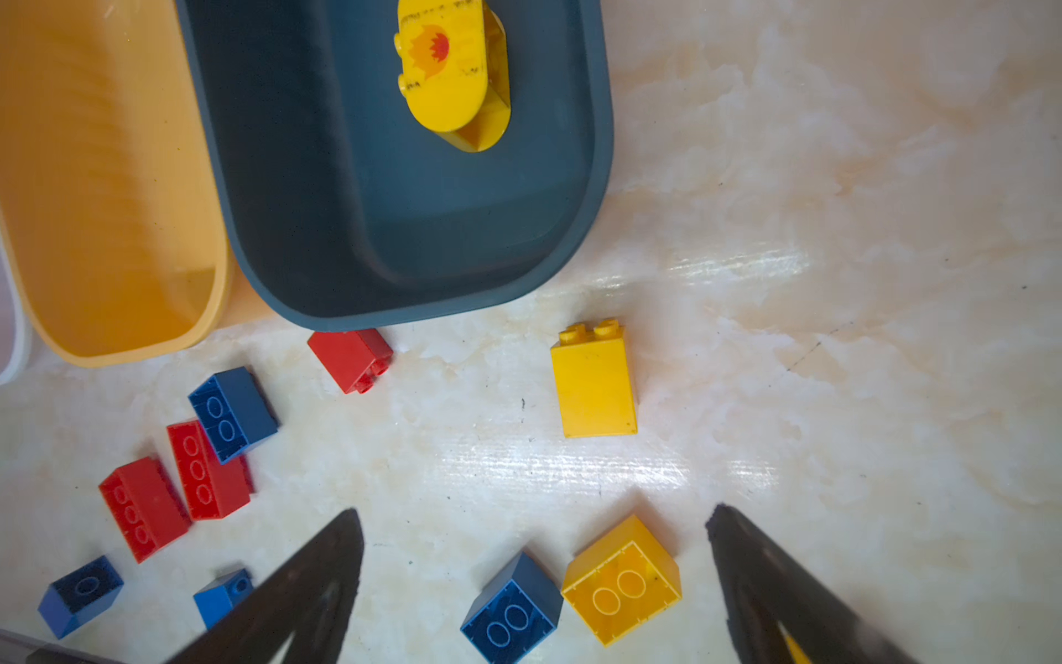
If the image were spun a whole turn in its own plane, would the yellow brick at <621, 579> lie to the right or left of the rounded yellow lego at <451, 35>?
Answer:
right
With the photo rotated by two full turns, is the rounded yellow lego at <451, 35> to the right or left of the yellow brick at <621, 579>?
Answer:
left
